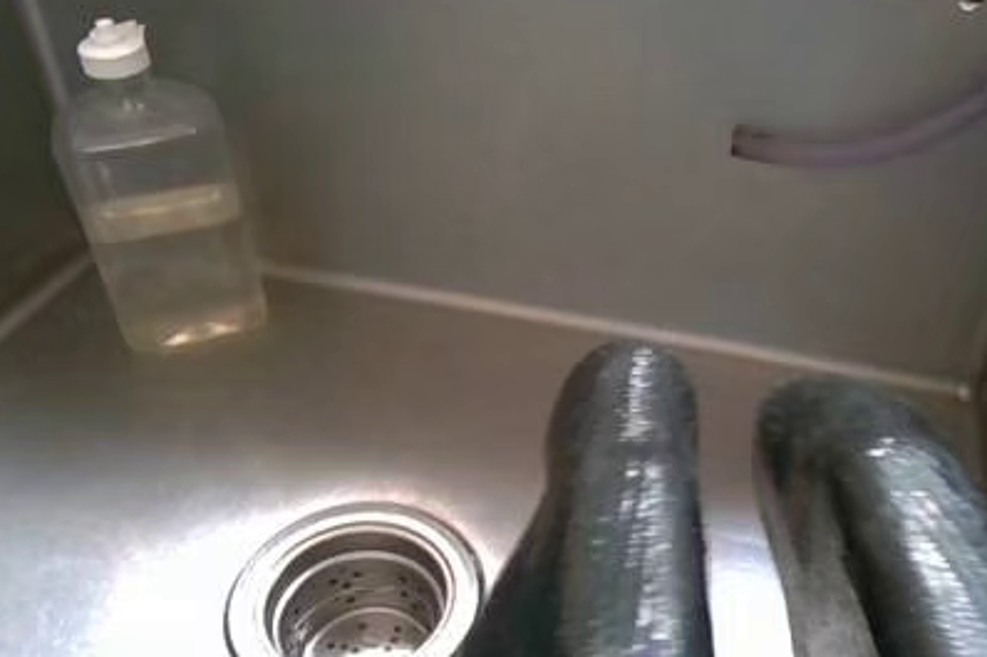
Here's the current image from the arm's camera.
Question: What's the straight distance from the drain over to the bottle?
[A] 0.42m
[B] 0.22m
[C] 0.81m
[D] 0.12m
Answer: B

Question: Quick question, how long is the bottle?
[A] 0.17m
[B] 0.08m
[C] 0.35m
[D] 0.74m
Answer: A

Question: The bottle: how wide?
[A] 0.05m
[B] 0.08m
Answer: B

